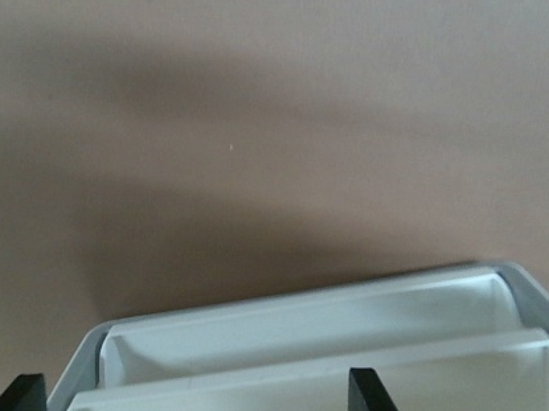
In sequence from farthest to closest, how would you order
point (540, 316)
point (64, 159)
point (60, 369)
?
point (60, 369)
point (64, 159)
point (540, 316)

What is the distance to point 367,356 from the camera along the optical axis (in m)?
0.27

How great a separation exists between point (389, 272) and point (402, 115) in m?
0.10

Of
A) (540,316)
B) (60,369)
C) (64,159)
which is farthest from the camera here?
(60,369)

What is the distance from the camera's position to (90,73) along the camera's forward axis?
29.3cm

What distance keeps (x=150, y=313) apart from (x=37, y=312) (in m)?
0.08

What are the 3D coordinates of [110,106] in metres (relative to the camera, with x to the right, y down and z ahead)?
(-0.099, -0.060, 0.300)

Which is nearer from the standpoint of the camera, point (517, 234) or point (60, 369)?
point (517, 234)

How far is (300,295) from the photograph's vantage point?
0.34m

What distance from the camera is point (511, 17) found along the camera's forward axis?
282mm

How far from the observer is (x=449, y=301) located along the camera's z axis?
1.051ft

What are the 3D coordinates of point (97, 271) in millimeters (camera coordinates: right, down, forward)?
(-121, 45, 342)

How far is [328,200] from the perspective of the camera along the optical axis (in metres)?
0.32

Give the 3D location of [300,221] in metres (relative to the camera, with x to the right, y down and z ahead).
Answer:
(0.016, 0.010, 0.327)

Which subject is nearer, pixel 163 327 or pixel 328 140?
pixel 328 140

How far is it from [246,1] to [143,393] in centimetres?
22.1

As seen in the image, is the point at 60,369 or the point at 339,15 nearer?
the point at 339,15

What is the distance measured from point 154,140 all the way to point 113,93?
37mm

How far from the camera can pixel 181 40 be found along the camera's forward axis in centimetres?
28.6

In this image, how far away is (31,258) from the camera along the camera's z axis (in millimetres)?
338

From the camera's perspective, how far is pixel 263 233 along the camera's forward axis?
0.33 meters

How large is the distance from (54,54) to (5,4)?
0.126ft

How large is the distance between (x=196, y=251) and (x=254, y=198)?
54 mm
